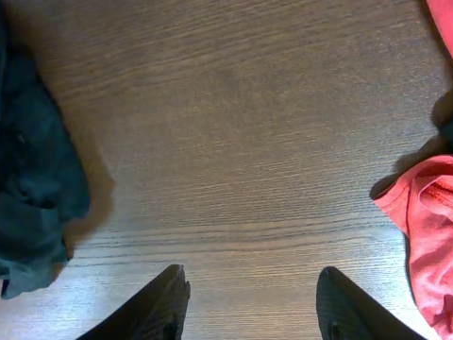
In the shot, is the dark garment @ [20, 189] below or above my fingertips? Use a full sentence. The dark garment @ [20, 189] appears above the fingertips in the shot.
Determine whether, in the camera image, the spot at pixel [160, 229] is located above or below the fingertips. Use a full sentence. The spot at pixel [160, 229] appears above the fingertips in the camera image.
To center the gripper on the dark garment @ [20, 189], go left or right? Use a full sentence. Relative to my fingers, the dark garment @ [20, 189] is on my left.
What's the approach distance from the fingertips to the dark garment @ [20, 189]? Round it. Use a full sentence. Ignoring sideways offset, the dark garment @ [20, 189] is ahead of the fingertips along the approach axis by 18cm.
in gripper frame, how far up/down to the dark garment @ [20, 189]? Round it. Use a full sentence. The up/down offset of the dark garment @ [20, 189] from the tool axis, in the gripper frame, is 6cm down.
